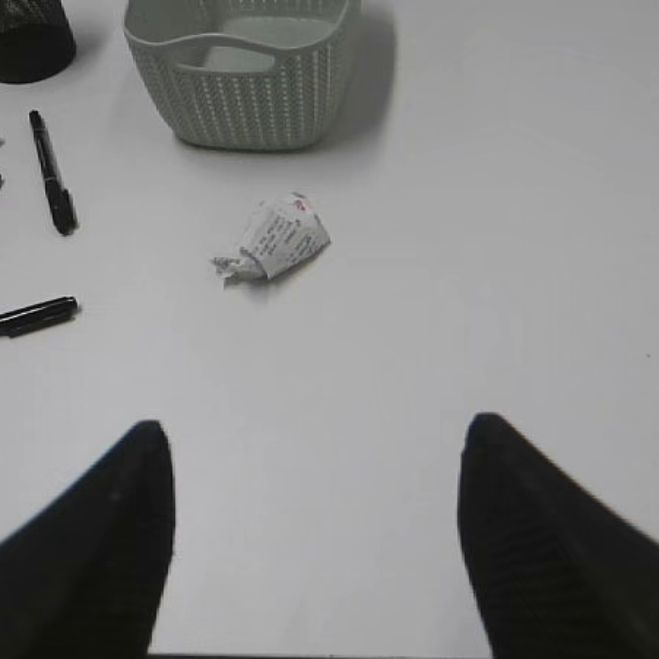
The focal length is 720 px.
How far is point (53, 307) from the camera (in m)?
0.43
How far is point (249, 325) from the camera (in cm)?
42.1
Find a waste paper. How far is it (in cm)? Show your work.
Pixel: (271, 240)
Opposite edges: (218, 271), (318, 213)
Size in the image = √((318 - 218)² + (271 - 213)²) = 116 px
Physical size ≈ 7.3 cm
Distance from the camera = focal length · physical size / size in the image = 720 · 7.3 / 116 = 45.3 cm
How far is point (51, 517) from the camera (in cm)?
8.7
